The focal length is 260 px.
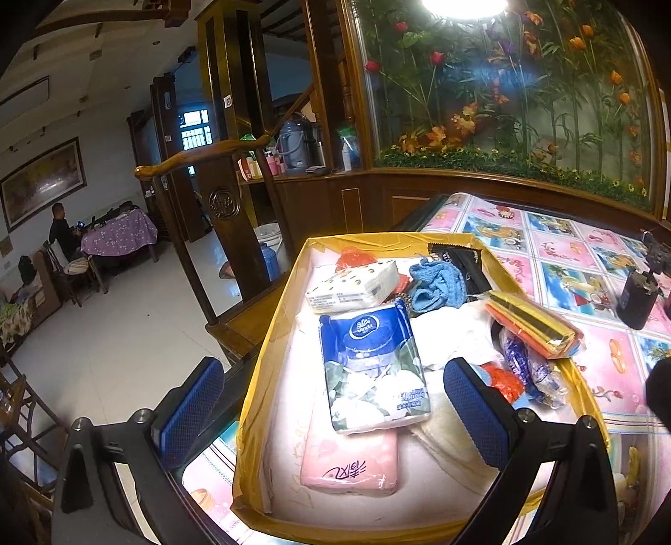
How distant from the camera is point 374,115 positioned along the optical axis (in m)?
1.338

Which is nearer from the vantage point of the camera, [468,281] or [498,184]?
[468,281]

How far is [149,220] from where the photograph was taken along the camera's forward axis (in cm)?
272.2

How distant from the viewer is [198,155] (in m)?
0.618

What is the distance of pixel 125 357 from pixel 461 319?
2.039 meters

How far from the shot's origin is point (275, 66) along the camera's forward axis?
2.180 meters

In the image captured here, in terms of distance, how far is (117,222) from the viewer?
7.772ft

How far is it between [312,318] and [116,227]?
3.441 metres

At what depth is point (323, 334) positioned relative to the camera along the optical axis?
158mm

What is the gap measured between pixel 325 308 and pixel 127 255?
3.714m

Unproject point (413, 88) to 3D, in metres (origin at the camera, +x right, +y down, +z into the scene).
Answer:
(0.426, -1.015, 1.131)

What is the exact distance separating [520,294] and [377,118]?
147.3 centimetres

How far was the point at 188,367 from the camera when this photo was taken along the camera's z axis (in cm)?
125.5

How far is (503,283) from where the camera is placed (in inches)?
9.60

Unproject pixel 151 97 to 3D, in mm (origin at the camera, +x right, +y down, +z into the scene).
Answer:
(-2528, -2464, 2323)

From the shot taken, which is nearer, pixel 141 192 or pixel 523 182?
pixel 523 182

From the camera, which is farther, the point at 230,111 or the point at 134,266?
the point at 134,266

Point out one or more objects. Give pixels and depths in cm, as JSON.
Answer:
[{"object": "white dotted pack", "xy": [352, 289], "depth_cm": 20.1}, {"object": "blue tissue pack", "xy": [373, 366], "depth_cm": 13.8}, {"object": "yellow box", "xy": [267, 349], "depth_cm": 18.7}, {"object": "blue knit cloth", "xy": [437, 283], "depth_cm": 22.3}, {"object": "pink tissue pack", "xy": [350, 466], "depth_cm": 11.8}]
